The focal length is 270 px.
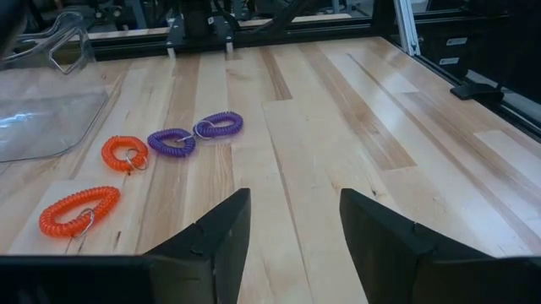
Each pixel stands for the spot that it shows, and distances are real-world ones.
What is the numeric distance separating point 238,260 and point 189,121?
291 mm

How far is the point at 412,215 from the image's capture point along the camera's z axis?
0.747 ft

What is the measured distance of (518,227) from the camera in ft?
0.70

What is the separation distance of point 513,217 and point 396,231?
22.9cm

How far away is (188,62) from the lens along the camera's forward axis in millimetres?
498

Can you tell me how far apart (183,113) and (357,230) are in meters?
0.32

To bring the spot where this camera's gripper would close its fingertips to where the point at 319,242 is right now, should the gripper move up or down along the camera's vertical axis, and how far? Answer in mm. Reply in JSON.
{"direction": "down", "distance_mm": 49}

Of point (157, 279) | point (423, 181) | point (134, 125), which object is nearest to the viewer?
point (157, 279)

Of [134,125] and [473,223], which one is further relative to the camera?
[134,125]

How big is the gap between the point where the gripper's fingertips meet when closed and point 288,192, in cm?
14.3

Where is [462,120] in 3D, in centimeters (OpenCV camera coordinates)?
(23.2, -4.2, 33.1)

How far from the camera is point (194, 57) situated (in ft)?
1.69

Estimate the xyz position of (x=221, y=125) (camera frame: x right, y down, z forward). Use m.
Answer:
(-0.062, -0.036, 0.335)

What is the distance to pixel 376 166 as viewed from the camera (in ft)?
0.90

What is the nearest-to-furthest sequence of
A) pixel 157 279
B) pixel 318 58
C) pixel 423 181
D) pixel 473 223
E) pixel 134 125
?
1. pixel 157 279
2. pixel 473 223
3. pixel 423 181
4. pixel 134 125
5. pixel 318 58

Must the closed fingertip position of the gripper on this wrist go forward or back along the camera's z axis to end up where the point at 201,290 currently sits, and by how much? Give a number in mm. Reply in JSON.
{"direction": "back", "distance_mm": 57}

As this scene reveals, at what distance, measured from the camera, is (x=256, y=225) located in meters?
0.23

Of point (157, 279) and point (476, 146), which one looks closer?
point (157, 279)

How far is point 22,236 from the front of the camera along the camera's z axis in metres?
0.23

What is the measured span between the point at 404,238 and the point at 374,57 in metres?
0.49

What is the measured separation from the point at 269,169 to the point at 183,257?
0.22m

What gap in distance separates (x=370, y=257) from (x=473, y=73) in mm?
761

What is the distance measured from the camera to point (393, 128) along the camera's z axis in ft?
1.06

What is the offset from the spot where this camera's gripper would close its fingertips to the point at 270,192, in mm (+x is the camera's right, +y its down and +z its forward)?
(-12, 16, 143)

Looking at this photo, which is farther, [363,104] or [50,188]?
[363,104]

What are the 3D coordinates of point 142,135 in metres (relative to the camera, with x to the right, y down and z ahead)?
(-0.157, -0.023, 0.328)

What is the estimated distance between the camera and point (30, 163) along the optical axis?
29.5 cm
